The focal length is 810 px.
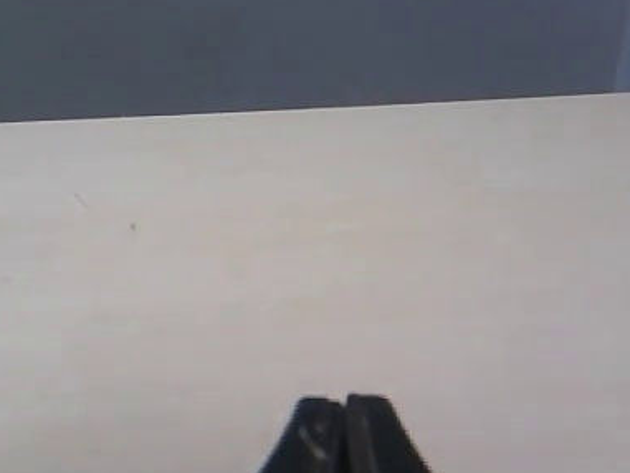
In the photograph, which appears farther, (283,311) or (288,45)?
(288,45)

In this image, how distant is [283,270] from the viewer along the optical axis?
17.77 inches

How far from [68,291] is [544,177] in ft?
0.997

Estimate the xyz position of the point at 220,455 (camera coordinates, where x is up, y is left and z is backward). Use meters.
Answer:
(-0.091, 0.039, -0.340)

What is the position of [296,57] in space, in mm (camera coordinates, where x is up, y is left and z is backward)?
(207, 21, -942)

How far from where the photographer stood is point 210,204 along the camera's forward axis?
1.688 ft

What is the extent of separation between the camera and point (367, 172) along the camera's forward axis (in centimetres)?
54.3

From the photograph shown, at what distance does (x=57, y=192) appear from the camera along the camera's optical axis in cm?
53.2

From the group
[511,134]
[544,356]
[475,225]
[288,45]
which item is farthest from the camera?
[288,45]

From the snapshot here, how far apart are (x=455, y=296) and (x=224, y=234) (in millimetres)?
144

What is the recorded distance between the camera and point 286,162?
1.828 feet

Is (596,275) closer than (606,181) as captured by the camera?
Yes

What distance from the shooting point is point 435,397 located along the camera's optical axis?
0.365 m

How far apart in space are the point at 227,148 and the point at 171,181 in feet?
0.186

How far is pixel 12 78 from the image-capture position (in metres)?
0.932

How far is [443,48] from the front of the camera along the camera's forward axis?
0.947 meters

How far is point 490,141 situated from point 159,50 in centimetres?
47.4

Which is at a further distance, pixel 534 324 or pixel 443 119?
pixel 443 119

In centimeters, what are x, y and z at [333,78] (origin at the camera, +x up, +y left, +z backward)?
(18.6, -2.2, -96.2)

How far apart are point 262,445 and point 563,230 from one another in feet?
0.772

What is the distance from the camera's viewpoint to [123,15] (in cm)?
89.5

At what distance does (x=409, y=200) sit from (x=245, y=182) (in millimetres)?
108

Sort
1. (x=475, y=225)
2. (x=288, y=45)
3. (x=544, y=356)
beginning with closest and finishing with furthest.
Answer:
(x=544, y=356), (x=475, y=225), (x=288, y=45)
